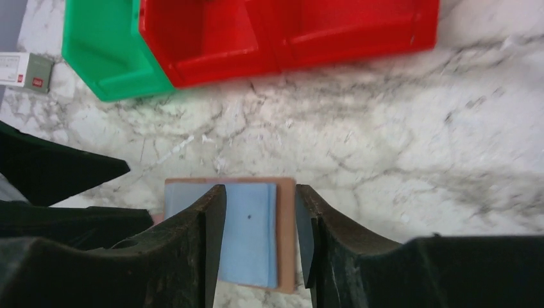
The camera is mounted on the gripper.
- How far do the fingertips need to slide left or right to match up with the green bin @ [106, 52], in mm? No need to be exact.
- Something like 198 mm left.
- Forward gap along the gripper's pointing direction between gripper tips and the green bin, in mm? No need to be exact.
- The green bin is 238 mm ahead.
